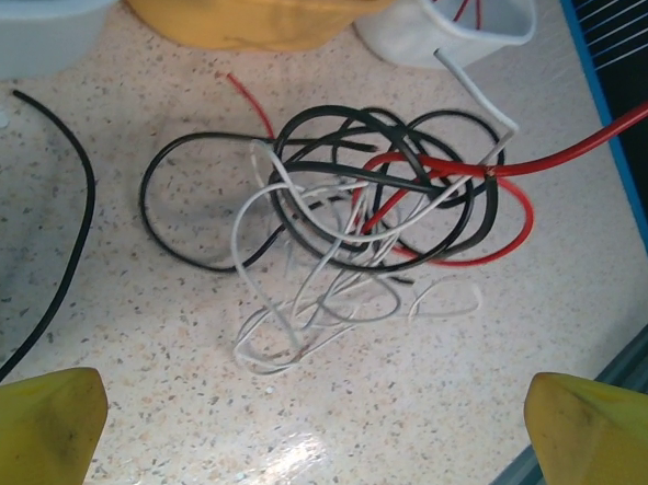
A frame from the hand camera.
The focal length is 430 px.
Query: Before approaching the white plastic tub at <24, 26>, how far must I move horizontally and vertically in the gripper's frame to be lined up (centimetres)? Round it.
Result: 9 centimetres left; 7 centimetres up
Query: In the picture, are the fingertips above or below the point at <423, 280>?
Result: below
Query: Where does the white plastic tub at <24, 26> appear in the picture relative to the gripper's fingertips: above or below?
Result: above
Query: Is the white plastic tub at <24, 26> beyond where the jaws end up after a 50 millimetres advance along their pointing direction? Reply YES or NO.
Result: YES
